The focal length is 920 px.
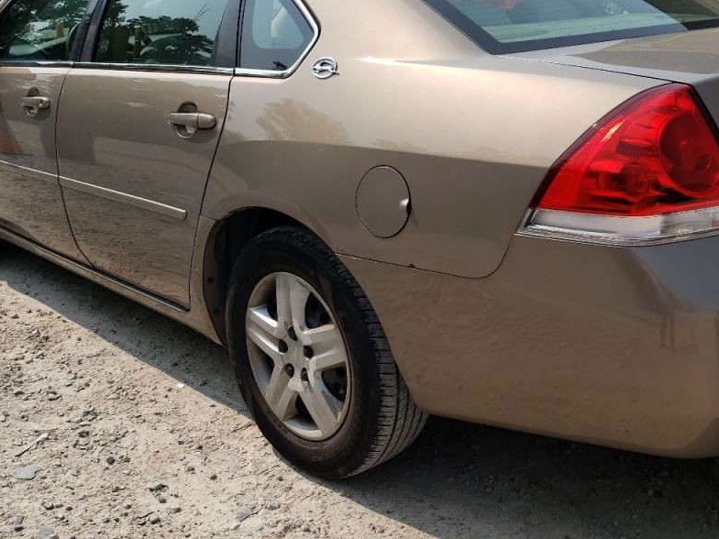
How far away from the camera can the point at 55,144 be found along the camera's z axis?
357 centimetres

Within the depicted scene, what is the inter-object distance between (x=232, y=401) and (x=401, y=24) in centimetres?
160

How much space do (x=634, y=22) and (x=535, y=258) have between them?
3.38 ft

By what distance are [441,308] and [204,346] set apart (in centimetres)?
187

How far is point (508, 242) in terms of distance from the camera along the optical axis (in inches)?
79.6

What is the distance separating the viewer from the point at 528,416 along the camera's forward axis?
2187 millimetres

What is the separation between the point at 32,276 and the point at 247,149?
2.57 metres

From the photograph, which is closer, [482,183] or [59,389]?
[482,183]

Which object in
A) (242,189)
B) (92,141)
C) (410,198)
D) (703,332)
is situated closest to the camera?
(703,332)

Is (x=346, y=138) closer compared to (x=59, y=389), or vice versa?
(x=346, y=138)

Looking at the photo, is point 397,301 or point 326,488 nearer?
point 397,301

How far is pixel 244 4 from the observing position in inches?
112

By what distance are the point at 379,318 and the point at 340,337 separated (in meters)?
0.20

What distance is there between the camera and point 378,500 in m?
2.71

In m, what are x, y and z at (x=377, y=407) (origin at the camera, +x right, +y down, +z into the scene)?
(0.05, 0.37, 2.47)

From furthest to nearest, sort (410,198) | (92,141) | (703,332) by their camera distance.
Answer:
(92,141) > (410,198) > (703,332)

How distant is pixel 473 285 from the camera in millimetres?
2111

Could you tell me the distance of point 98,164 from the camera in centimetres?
333

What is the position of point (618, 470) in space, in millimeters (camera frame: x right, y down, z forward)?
(782, 607, 2744)

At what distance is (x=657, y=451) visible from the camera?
204 centimetres

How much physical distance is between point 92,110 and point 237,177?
0.92m

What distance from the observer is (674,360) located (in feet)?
6.09

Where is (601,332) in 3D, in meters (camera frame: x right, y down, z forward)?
(0.52, 0.13, 1.93)
